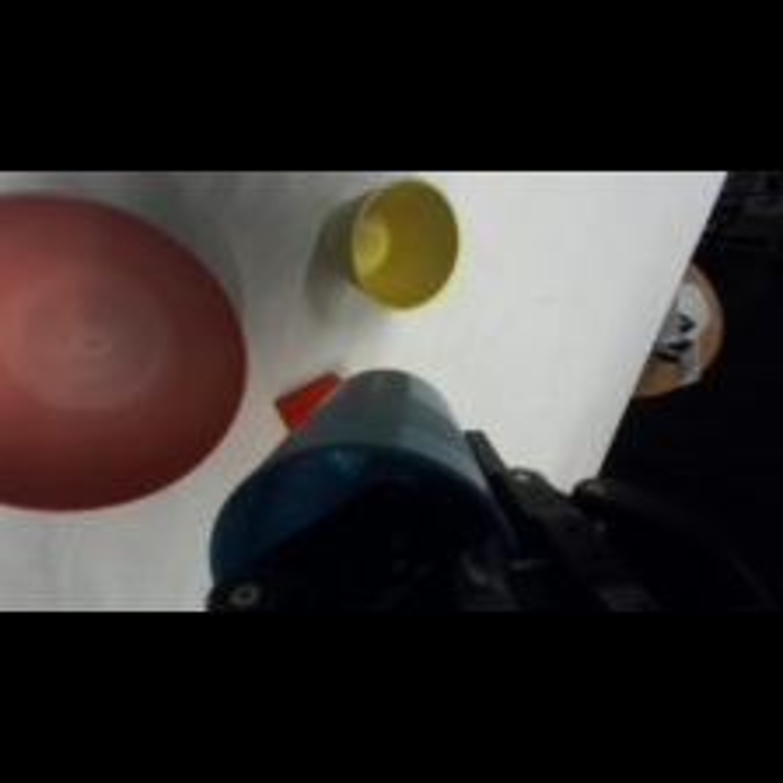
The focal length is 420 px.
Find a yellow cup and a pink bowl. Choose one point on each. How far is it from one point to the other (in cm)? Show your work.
Yellow cup: at (396, 242), depth ~ 33.4 cm
Pink bowl: at (124, 361), depth ~ 28.0 cm
Difference in the image plane ~ 20.6 cm
Depth difference = 33.4 - 28.0 = 5.4 cm
Total distance = sqrt(difference in the image plane**2 + depth difference**2) = sqrt(20.6**2 + 5.4**2) = 21.3 cm
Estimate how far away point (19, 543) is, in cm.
29.2
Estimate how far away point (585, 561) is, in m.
0.082
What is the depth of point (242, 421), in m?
0.336
